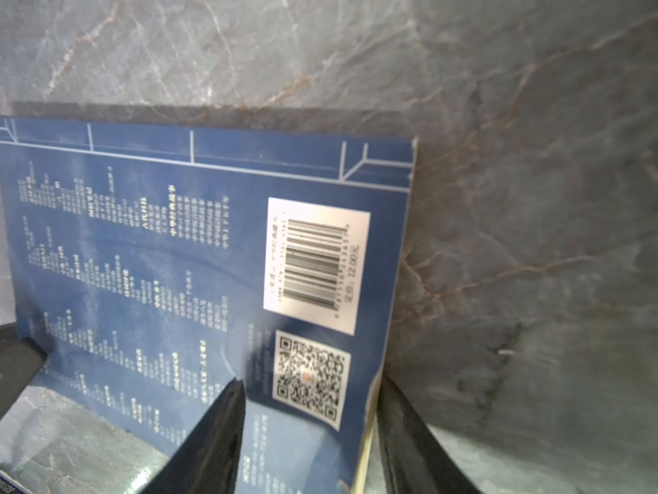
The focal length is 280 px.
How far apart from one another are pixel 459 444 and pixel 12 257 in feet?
0.737

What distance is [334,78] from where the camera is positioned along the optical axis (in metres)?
0.074

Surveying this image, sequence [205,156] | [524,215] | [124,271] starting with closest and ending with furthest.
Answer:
1. [524,215]
2. [205,156]
3. [124,271]

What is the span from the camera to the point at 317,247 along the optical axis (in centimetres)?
8.8

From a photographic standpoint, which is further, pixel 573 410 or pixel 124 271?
pixel 124 271

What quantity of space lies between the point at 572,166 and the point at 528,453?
0.255ft

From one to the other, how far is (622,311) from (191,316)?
0.128m

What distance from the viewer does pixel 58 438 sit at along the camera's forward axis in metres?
0.216

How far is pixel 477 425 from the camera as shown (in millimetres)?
91

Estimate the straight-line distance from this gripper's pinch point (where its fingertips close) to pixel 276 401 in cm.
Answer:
1.5

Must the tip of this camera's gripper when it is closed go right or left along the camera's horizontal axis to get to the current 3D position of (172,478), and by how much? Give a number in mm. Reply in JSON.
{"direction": "left", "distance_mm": 26}

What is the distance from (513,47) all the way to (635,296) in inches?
2.35

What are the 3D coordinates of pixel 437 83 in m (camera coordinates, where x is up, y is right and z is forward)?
(0.037, 0.026, 0.068)

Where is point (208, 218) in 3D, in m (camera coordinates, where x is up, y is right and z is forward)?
(0.010, -0.043, 0.096)

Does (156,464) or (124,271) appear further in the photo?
(156,464)

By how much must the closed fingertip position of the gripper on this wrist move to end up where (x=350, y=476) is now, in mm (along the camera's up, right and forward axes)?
(-27, 15, 4)

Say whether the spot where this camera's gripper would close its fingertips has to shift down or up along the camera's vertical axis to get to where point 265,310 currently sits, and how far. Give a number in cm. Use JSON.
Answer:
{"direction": "up", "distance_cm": 2.7}

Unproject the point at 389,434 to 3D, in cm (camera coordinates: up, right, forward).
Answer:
(-4.3, 1.5, 7.2)

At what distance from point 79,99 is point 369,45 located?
0.116 meters

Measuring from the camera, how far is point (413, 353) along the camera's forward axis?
9.1 centimetres

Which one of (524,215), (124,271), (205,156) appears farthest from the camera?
(124,271)

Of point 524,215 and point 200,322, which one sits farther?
point 200,322

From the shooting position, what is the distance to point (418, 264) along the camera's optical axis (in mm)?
82

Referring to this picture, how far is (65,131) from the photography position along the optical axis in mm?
105

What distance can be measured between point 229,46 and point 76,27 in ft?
0.229

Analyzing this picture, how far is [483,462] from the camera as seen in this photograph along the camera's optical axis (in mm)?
94

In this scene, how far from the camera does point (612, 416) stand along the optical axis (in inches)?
3.08
